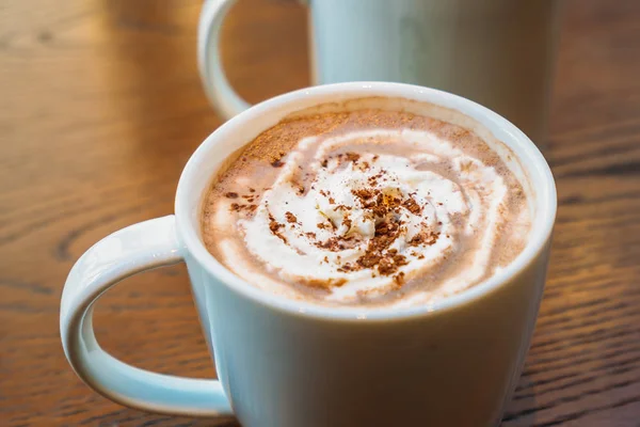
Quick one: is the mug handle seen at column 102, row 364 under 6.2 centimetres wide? yes
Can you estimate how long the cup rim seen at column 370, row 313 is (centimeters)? It comes to about 8.8 centimetres.
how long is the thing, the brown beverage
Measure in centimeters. 8.1 centimetres end to end.
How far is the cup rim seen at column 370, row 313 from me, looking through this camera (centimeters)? It's roughly 27.1 centimetres from the lens.
